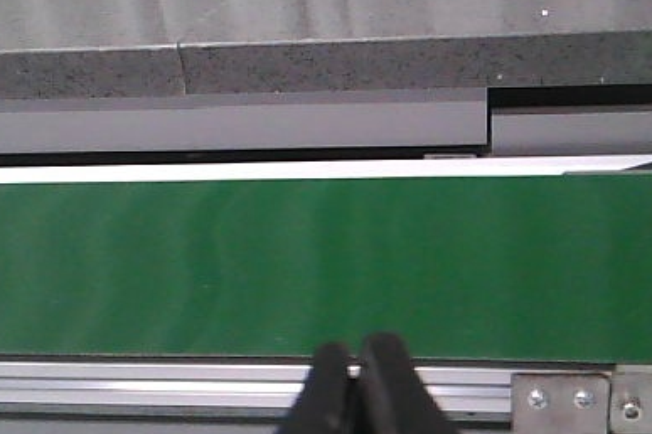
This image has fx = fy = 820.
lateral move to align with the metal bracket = 70 millimeters to the right
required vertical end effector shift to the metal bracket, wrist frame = 104 millimeters down
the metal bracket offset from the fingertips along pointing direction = 141 millimeters
